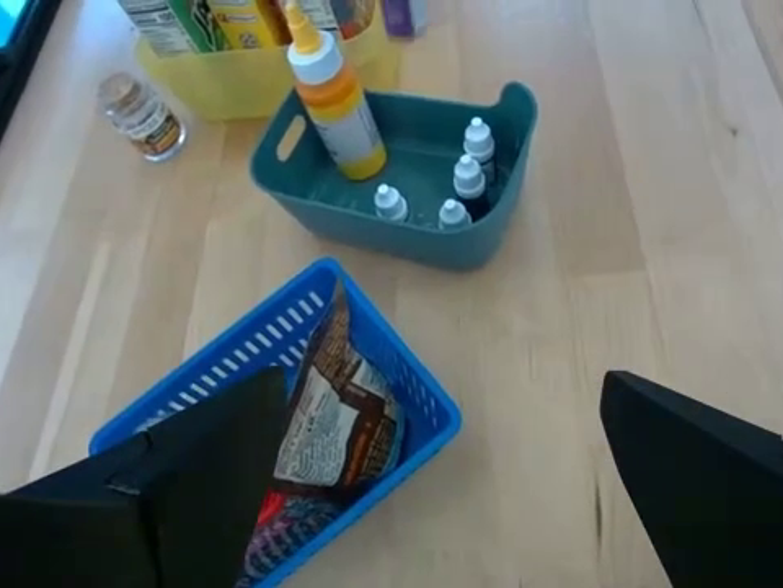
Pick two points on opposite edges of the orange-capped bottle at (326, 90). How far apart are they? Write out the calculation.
True size ~ 3.6 cm
Opposite edges: (302, 102), (358, 76)
Size in pixels = sqrt((358 - 302)**2 + (102 - 76)**2) = 62 px
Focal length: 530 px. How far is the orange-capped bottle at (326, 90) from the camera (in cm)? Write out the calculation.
Distance from the camera = focal length * true size / size in pixels = 530 * 3.6 / 62 = 30.8 cm
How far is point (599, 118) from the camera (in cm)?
33.9
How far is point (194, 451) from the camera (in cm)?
7.0
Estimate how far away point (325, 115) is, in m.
0.309
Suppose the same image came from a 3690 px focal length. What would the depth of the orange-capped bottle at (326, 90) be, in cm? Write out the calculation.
Distance from the camera = focal length * true size / size in pixels = 3690 * 3.6 / 62 = 214.3 cm
